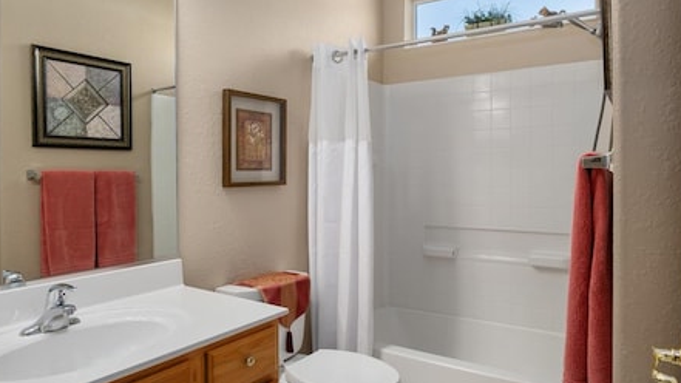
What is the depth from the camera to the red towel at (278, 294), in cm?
202.3
